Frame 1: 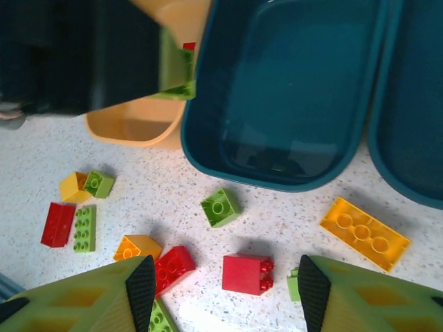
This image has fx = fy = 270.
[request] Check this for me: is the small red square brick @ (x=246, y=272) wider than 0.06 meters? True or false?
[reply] False.
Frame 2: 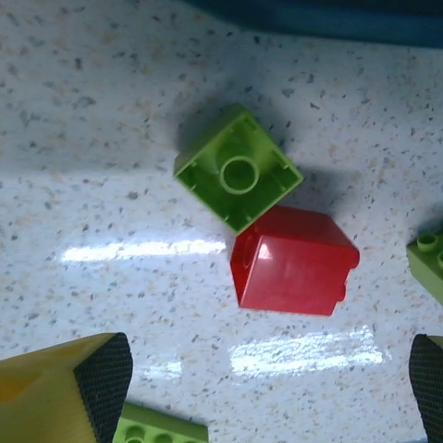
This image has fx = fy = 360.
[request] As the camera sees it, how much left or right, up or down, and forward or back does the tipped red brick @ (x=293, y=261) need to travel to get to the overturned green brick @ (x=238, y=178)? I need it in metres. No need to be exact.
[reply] left by 0.02, up by 0.03 and back by 0.00
